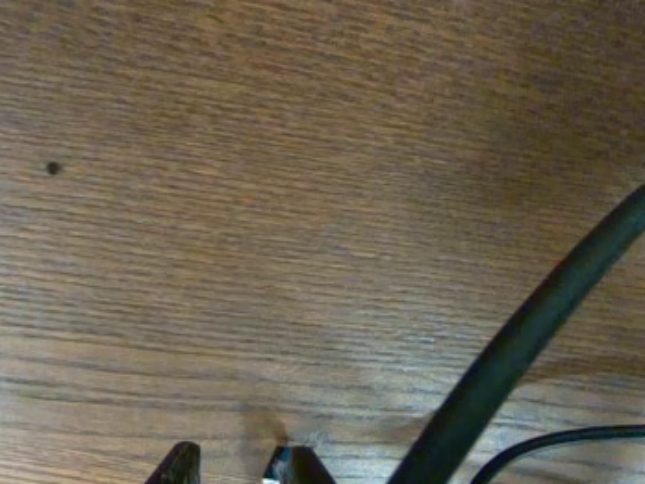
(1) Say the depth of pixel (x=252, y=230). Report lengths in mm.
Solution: 136 mm.
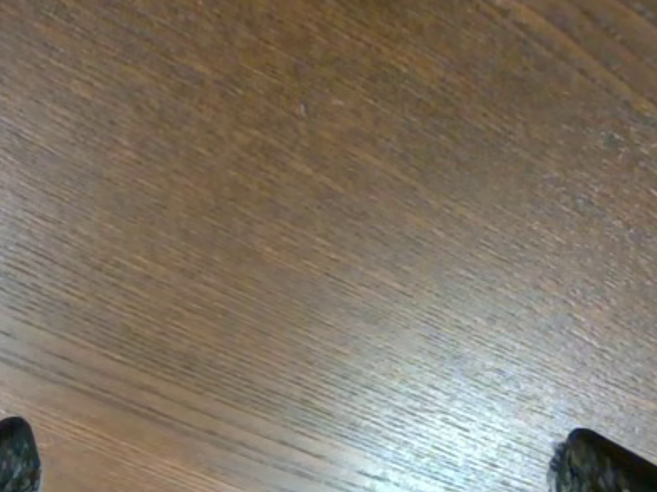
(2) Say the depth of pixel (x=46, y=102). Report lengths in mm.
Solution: 144 mm.
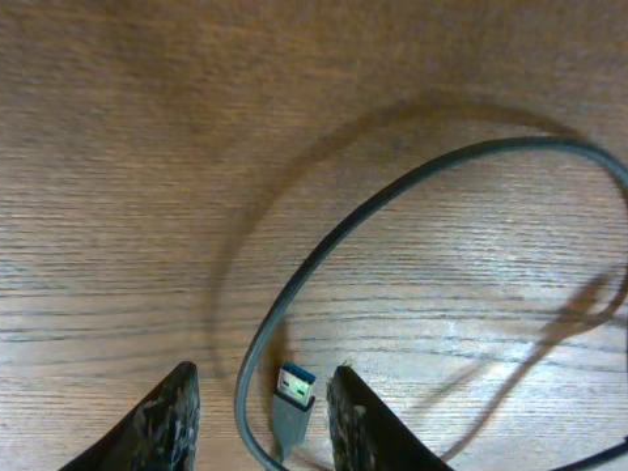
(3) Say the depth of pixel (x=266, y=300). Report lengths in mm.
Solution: 147 mm.
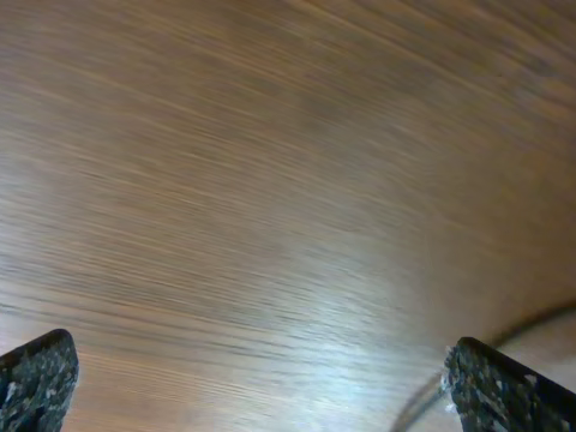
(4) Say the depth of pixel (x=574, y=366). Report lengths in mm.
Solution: 231 mm.
